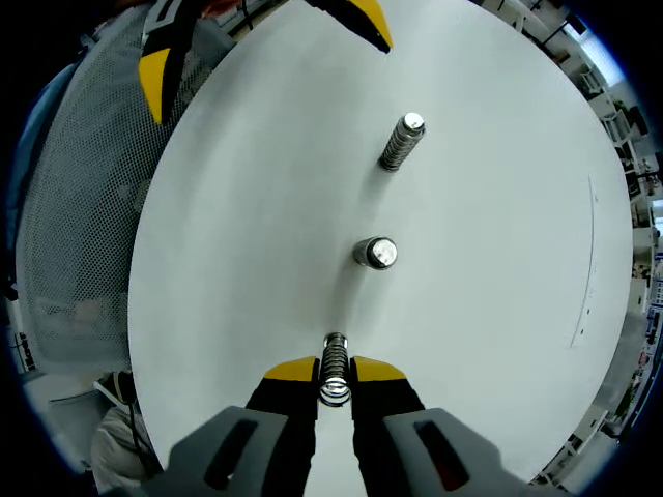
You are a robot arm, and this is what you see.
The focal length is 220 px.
What is the direct line distance between pixel (337, 271) and the spring near (334, 364)? No need to be exact. Spell it out. Answer: Sixty-six millimetres
I want to know how far the spring near (334, 364) is from the camera. No need to be exact. Spell it out. Answer: One hundred nine millimetres
How far is pixel (378, 105) located from pixel (321, 202)? No need to be exact. Spell it out. Answer: One hundred two millimetres
Can you tell how far pixel (378, 105) is from the camera? No need to be exact. Spell it out. Answer: One hundred fifty-two millimetres
What is the Euclidean distance between pixel (338, 94) and pixel (367, 152)? No need to be exact. Spell it out. Answer: Sixty-four millimetres
